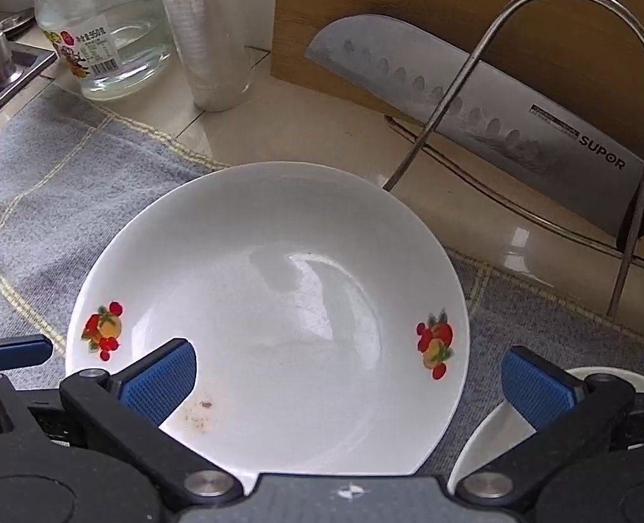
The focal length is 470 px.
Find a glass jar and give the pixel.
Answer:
(106, 16)

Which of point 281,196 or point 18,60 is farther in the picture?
point 18,60

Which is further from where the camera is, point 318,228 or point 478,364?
point 318,228

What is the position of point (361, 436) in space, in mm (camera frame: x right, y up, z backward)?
(15, -72, -185)

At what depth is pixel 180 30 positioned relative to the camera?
0.28 m

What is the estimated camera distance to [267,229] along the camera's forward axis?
9.65 inches

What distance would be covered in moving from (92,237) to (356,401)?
0.18 metres

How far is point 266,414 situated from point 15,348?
12.2 centimetres

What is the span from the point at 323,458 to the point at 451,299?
0.09m

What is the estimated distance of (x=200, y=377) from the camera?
0.21 metres

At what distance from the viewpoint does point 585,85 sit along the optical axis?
15.9 cm

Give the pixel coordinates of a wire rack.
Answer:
(571,118)

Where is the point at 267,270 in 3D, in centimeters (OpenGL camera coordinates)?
(-2.8, -0.5, -23.9)

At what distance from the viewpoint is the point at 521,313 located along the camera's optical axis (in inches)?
8.56

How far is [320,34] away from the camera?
214 mm

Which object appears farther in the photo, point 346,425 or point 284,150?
point 284,150

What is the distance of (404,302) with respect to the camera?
215mm

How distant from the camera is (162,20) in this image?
1.105 ft

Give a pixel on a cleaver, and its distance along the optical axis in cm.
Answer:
(494, 118), 18.9 cm

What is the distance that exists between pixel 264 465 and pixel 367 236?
0.12 metres
